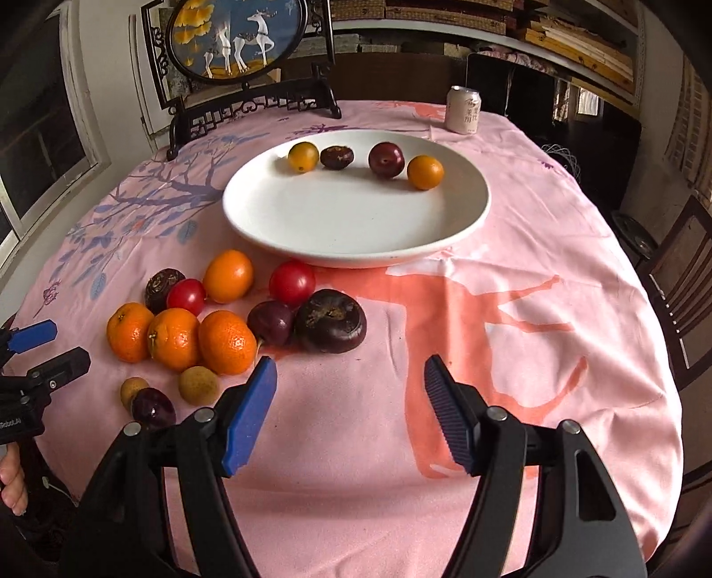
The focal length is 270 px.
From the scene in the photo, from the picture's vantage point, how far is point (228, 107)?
1.523ft

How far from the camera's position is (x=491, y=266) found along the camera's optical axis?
19.6 centimetres

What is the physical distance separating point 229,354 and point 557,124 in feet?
8.78

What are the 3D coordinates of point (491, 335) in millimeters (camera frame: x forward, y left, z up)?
(159, -90, -29)

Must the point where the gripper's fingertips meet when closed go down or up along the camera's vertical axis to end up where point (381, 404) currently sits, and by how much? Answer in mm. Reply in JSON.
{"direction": "down", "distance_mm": 25}

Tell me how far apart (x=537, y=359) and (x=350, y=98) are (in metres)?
1.26

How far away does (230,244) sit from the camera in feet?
0.75

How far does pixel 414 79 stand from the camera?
34.94 inches

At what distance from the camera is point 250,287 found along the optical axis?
18.7cm

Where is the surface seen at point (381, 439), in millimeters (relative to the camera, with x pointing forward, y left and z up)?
(126, -15, -77)

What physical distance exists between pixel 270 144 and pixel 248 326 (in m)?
0.34

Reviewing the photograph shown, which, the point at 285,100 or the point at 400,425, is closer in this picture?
the point at 400,425

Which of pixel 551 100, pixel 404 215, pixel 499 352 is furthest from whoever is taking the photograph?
pixel 551 100

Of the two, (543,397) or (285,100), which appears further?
(285,100)

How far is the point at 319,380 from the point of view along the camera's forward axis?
5.91 inches

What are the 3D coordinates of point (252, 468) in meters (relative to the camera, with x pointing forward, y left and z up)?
(0.115, 0.053, -0.094)

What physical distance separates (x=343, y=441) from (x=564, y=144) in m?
2.51

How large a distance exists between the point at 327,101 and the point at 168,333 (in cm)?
58.0

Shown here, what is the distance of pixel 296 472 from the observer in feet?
0.38

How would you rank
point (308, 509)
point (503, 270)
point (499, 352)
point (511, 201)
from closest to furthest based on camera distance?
point (308, 509), point (499, 352), point (503, 270), point (511, 201)

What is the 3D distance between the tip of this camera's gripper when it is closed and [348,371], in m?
0.03

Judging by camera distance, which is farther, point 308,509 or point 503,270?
point 503,270

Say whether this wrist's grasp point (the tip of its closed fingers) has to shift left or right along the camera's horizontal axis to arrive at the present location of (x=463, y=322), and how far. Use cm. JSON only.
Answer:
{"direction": "right", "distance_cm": 7.1}

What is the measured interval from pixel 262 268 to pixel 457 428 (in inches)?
7.11

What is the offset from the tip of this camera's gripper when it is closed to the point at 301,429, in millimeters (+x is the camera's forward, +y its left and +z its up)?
(2, 28, -38)

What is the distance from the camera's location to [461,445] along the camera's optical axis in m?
0.07

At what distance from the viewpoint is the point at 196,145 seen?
1.531ft
